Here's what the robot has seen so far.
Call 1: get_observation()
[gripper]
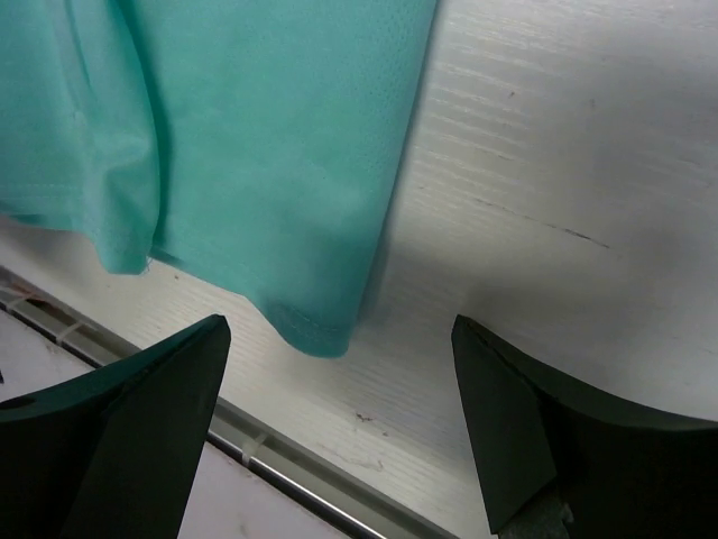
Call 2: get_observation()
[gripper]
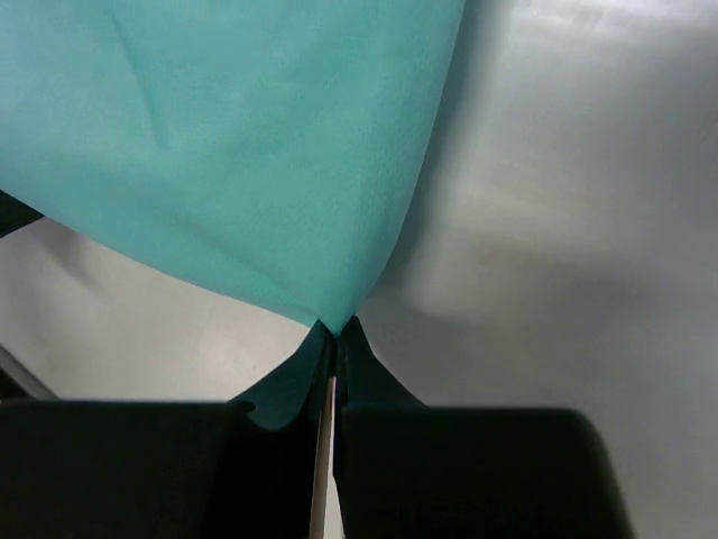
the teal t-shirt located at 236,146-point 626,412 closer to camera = point 626,412
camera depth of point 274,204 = 16 centimetres
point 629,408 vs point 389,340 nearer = point 629,408
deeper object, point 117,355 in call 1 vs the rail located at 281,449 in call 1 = point 117,355 in call 1
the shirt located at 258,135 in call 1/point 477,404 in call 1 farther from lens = the shirt located at 258,135 in call 1
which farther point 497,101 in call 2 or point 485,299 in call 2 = point 485,299 in call 2
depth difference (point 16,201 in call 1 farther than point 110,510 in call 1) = 13 centimetres
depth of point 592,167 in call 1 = 11 centimetres
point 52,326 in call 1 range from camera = 29 centimetres
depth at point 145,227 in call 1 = 18 centimetres
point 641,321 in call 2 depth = 11 centimetres
